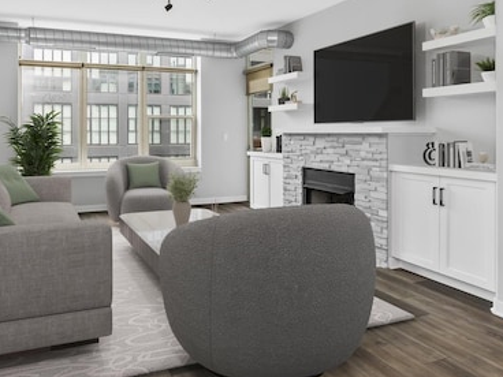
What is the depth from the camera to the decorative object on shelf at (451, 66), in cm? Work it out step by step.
Edges: (430, 68), (471, 68)
Actual span across the view ~ 32.6 cm
Apparent span = 471 - 430 = 41 px
Focal length ~ 430 px
Depth = focal length * actual span / apparent span = 430 * 32.6 / 41 = 341.9 cm
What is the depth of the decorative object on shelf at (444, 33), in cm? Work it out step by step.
Edges: (429, 33), (459, 30)
Actual span across the view ~ 26.1 cm
Apparent span = sqrt((459 - 429)**2 + (33 - 30)**2) = 30 px
Depth = focal length * actual span / apparent span = 430 * 26.1 / 30 = 374.1 cm
